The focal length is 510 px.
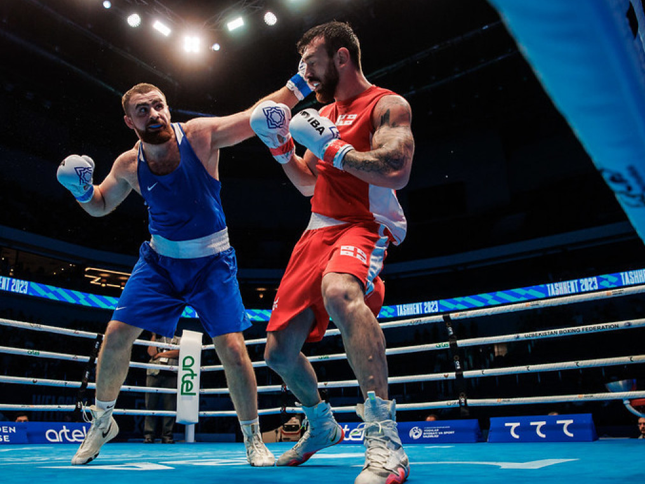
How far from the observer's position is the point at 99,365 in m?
2.53

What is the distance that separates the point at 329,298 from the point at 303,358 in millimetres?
589

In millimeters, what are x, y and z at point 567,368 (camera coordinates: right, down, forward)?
(1767, 910, 3681)

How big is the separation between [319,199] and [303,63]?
0.64 m

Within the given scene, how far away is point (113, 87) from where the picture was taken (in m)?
13.6

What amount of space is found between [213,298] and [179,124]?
3.10 ft

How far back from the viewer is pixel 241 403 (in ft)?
8.26

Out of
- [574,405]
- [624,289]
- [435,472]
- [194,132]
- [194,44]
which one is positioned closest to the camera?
[435,472]

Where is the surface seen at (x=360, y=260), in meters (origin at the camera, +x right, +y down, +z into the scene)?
(0.14, 0.07, 1.86)

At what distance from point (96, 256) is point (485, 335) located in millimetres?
12462

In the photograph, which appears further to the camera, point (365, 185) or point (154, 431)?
point (154, 431)

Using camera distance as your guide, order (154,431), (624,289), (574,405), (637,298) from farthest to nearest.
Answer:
(637,298) → (574,405) → (154,431) → (624,289)

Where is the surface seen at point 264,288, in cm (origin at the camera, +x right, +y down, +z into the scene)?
(-219, 176, 1930)

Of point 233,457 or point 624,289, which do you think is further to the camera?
point 624,289

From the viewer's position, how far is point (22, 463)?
228cm

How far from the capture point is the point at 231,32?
1095 centimetres

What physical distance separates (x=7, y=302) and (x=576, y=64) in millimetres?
17528

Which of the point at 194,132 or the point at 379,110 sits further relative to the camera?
the point at 194,132

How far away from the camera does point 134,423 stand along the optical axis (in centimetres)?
1233

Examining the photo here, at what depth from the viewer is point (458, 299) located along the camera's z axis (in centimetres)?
1637

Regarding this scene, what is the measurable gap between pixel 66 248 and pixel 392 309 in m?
10.5

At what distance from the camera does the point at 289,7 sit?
411 inches

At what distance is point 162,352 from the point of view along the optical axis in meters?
6.09
